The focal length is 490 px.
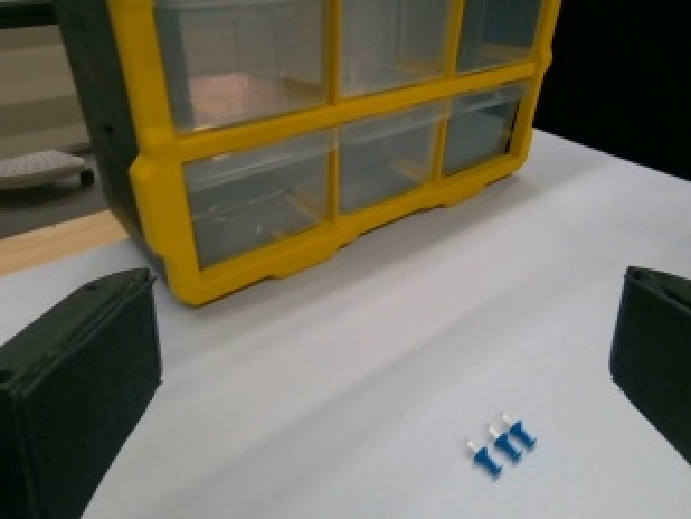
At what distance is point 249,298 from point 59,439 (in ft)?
0.950

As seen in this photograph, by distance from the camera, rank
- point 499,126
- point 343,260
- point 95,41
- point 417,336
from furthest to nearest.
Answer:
1. point 499,126
2. point 343,260
3. point 417,336
4. point 95,41

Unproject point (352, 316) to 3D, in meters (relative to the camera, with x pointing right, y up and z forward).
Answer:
(0.005, -0.040, 0.338)

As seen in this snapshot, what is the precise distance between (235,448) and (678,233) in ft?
1.388

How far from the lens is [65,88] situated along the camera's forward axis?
1.237 m

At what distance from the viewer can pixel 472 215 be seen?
457 mm

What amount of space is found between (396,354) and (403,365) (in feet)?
0.034

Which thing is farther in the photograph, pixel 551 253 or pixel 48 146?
pixel 48 146

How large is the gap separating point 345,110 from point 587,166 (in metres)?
0.349

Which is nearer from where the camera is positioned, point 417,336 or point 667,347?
point 667,347

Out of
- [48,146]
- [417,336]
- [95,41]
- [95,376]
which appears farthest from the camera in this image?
[48,146]

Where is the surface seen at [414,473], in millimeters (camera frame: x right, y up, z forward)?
(35, -108, 245)

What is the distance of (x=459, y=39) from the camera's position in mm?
391

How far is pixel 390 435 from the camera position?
0.860ft

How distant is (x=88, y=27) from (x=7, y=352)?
270 millimetres

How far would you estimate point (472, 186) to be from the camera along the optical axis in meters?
0.480

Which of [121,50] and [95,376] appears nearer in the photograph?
[95,376]

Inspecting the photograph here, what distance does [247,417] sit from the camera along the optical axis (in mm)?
268

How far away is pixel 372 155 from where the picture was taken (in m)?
0.391

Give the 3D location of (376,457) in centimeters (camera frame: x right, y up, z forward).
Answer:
(1.6, -10.2, 25.1)

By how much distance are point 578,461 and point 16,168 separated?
1.931 meters

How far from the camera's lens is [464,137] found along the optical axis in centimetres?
45.9

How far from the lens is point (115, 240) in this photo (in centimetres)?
43.3
